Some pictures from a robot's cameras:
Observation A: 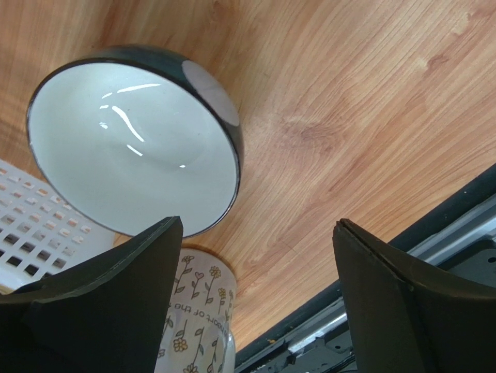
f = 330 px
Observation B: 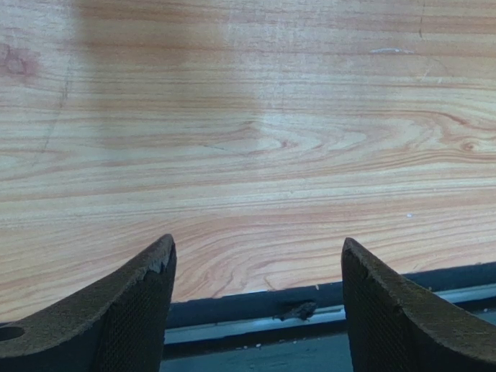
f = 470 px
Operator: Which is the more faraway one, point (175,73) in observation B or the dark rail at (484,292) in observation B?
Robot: dark rail at (484,292) in observation B
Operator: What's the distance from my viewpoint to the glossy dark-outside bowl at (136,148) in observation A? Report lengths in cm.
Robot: 23.0
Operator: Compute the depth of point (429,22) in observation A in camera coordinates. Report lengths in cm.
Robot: 17.6
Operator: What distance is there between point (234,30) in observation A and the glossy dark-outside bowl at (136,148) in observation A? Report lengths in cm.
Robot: 10.1
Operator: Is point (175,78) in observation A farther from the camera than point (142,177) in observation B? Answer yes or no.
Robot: No.
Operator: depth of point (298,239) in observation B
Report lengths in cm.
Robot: 21.7
